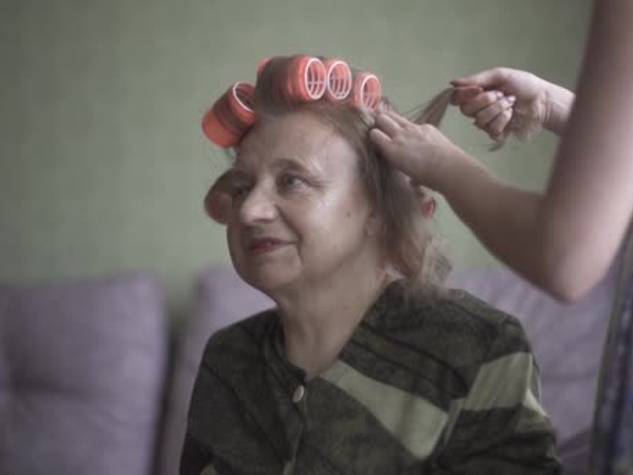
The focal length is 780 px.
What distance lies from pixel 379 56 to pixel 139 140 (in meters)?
0.95

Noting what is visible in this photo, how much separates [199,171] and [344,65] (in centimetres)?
177

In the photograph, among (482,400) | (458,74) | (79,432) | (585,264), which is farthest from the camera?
(458,74)

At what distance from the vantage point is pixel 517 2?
9.63ft

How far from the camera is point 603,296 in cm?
271

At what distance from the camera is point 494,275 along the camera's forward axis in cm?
275

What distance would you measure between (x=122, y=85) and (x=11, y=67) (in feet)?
1.34

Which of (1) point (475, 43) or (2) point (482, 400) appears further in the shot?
(1) point (475, 43)

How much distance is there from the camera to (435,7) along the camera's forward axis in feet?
9.54

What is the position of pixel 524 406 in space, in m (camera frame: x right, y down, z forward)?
(0.26, 0.21, 0.98)

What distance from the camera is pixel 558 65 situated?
296 centimetres

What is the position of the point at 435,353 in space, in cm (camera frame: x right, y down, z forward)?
(16, 16, 109)

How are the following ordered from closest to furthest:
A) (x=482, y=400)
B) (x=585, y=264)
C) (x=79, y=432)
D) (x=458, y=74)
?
(x=585, y=264) < (x=482, y=400) < (x=79, y=432) < (x=458, y=74)

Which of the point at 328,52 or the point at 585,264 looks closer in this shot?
the point at 585,264

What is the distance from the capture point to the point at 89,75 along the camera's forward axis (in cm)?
288

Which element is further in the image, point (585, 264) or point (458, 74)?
point (458, 74)

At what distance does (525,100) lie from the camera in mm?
1112

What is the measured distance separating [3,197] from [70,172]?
0.87 ft

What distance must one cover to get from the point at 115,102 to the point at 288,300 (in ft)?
6.33

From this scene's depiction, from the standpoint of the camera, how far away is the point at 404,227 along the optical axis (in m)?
1.25

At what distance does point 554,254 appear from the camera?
0.68 m

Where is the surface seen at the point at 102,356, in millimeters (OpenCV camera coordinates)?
(-706, 391, 2570)

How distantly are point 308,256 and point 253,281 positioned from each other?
0.09 metres
